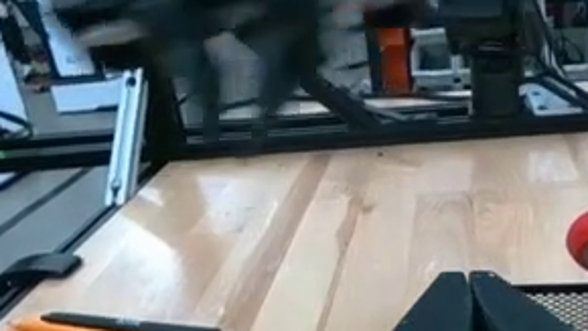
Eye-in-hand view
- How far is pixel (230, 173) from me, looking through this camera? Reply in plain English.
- Approximately 68.0 centimetres.
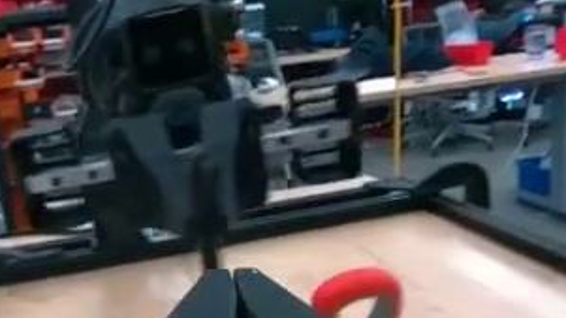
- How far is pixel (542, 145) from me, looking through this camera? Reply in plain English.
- Approximately 384.2 centimetres.
